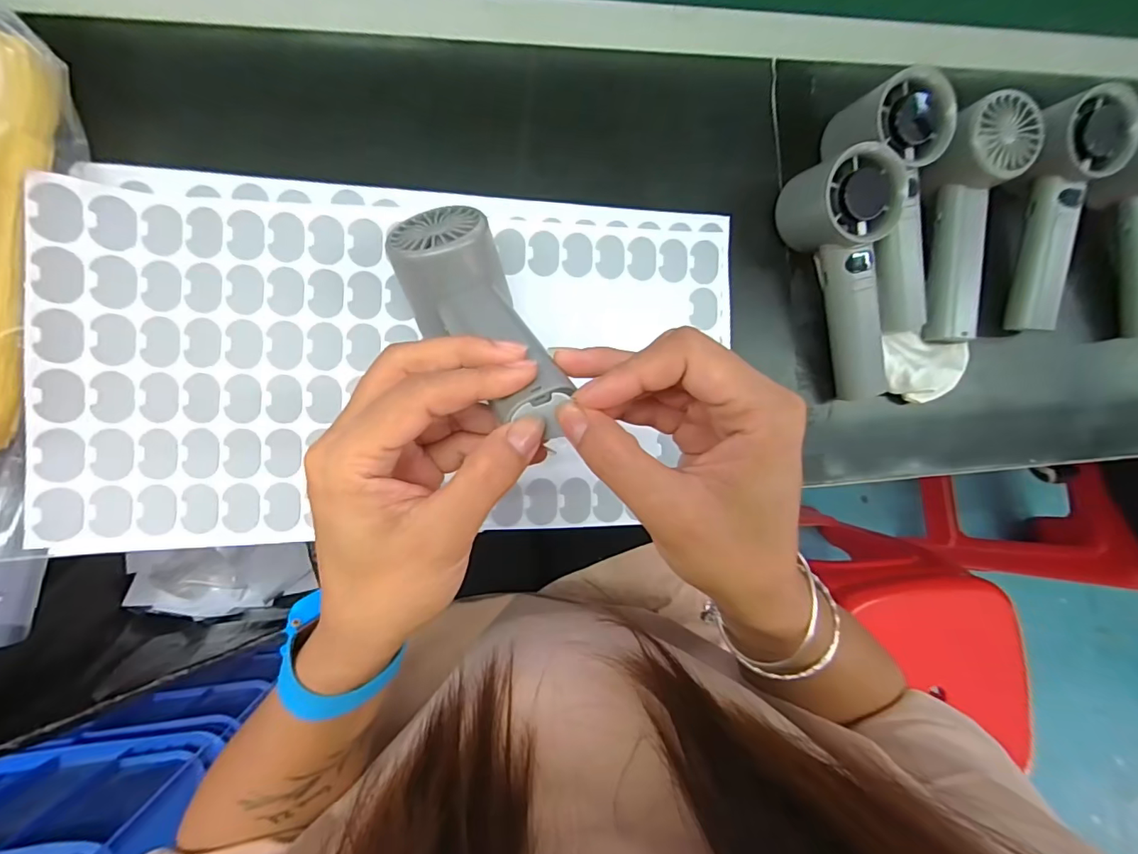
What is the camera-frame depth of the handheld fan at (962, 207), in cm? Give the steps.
Opposite edges: (1017, 89), (927, 342)
Physical size across the view ~ 18.8 cm
Size in the image = sqrt((1017 - 927)**2 + (342 - 89)**2) = 269 px
Focal length ~ 500 px
Distance = focal length * physical size / size in the image = 500 * 18.8 / 269 = 34.9 cm
